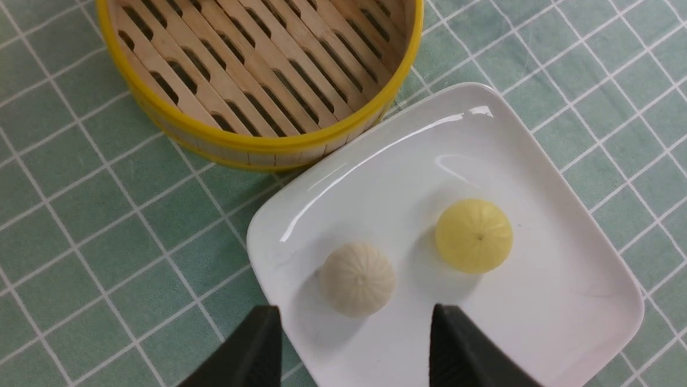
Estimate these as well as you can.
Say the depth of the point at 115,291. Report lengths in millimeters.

373 millimeters from the camera.

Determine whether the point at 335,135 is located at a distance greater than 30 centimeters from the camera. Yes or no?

yes

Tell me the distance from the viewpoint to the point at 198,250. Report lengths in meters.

0.386 meters or so.

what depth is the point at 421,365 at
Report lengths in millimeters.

Its depth is about 383 millimeters.

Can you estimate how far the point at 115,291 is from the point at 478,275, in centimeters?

It's about 26.6 centimeters.

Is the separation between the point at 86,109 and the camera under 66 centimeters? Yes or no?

yes

